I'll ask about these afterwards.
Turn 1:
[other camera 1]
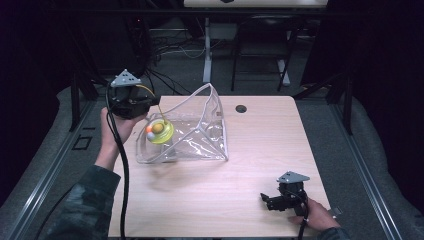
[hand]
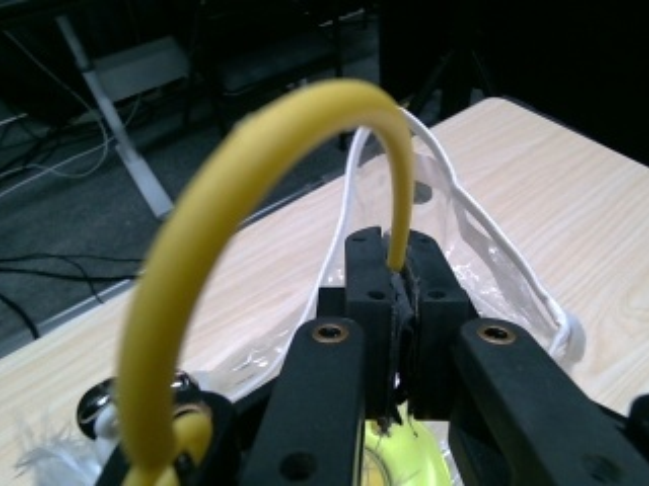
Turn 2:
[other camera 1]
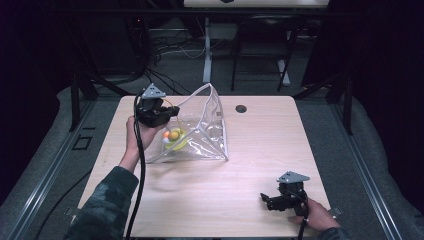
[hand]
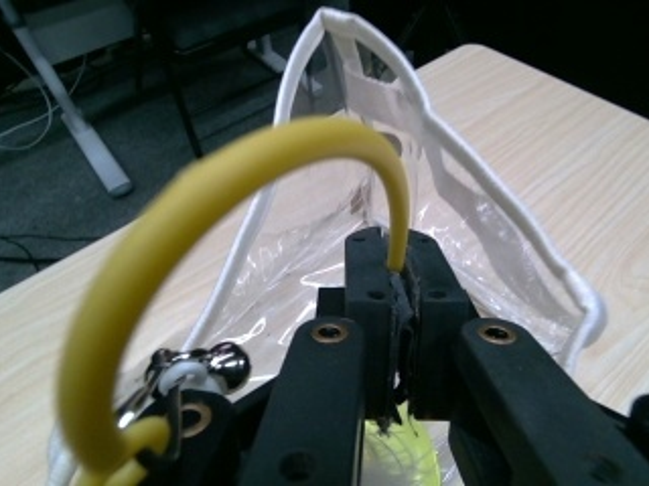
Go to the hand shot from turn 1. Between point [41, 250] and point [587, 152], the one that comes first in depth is point [587, 152].
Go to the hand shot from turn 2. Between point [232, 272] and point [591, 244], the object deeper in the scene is point [591, 244].
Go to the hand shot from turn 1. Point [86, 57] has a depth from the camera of 1.47 m.
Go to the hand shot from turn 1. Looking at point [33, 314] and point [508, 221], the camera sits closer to point [508, 221].
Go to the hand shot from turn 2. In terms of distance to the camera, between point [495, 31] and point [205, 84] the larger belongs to point [205, 84].
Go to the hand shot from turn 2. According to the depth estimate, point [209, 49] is 1.17 m from the camera.
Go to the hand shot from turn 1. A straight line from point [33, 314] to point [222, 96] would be 0.84 m long.
